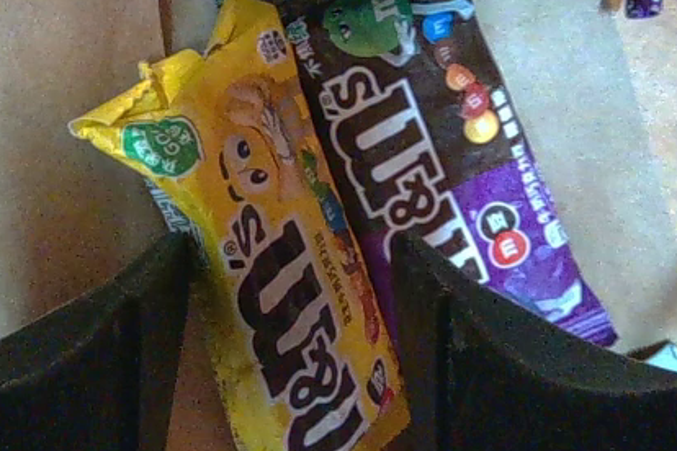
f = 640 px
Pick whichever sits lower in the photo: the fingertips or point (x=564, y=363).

Point (x=564, y=363).

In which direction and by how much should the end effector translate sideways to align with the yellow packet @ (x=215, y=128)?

Left 0.015 meters.

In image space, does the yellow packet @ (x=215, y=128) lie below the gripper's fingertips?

No.

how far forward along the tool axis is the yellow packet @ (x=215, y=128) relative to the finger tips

0.010 meters.

